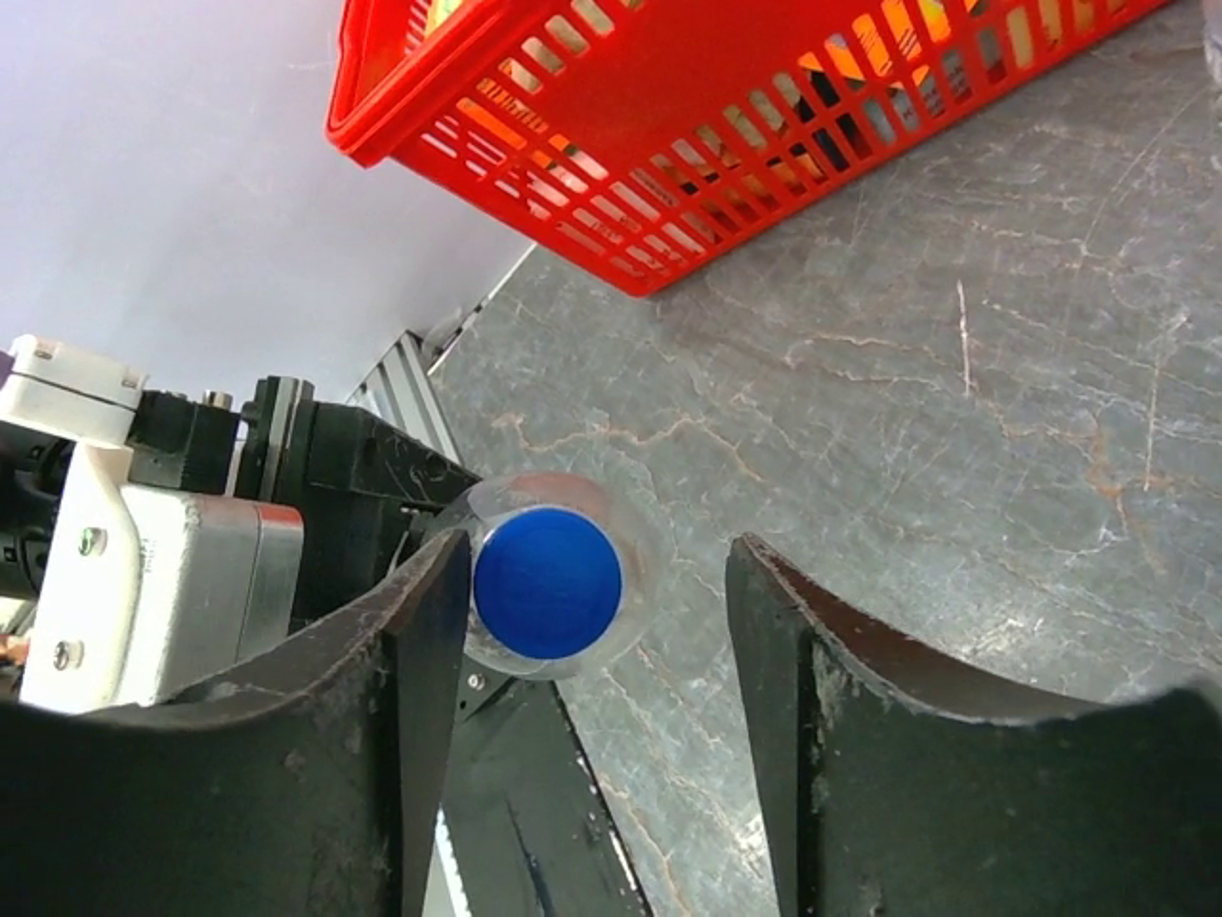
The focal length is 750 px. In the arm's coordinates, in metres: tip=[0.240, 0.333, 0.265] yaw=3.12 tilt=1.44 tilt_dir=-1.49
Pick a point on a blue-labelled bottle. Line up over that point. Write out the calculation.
Blue-labelled bottle: pixel (562, 553)
Where the gripper would land: (597, 549)
Offset right in the image ≈ -0.004 m
Offset up in the image ≈ -0.002 m
Image right, in the arm's axes = (cos(yaw), sin(yaw)) = (cos(3.12), sin(3.12)) = (-1.000, 0.022)
Image up, in the arm's axes = (-sin(yaw), cos(yaw)) = (-0.022, -1.000)
Move = offset right · image right + offset up · image up = -0.004 · (-1.000, 0.022) + (-0.002) · (-0.022, -1.000) = (0.004, 0.002) m
Goal = tip + move = (0.240, 0.333) + (0.004, 0.002) = (0.244, 0.335) m
Length of the move = √(0.004² + 0.002²) = 0.004 m
Lined up before the move (within 0.02 m)? 0.004 < 0.02, so yes
